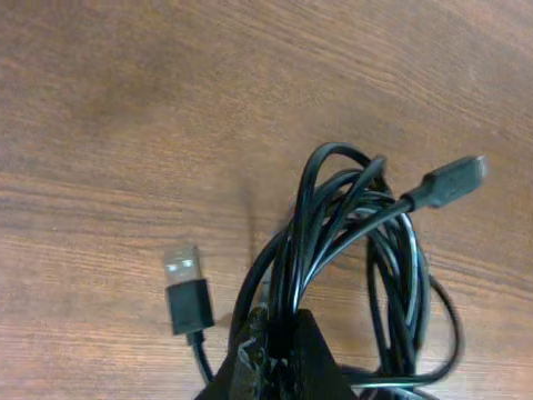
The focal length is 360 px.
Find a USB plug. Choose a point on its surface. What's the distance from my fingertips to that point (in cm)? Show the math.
Where the fingertips would meet: at (285, 328), depth ~ 9.5 cm
USB plug: at (187, 291), depth ~ 25.1 cm
Ahead = object depth - fingertip depth = 25.1 - 9.5 = 15.6 cm
Right of the fingertips ~ -7.0 cm
Down from the fingertips ~ 3.0 cm
Total distance = sqrt(ahead**2 + right**2 + down**2) = sqrt(15.6**2 + (-7.0)**2 + 3.0**2) = 17.4 cm
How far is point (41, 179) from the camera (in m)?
0.217
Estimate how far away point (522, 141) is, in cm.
40.3
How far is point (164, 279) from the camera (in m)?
0.245
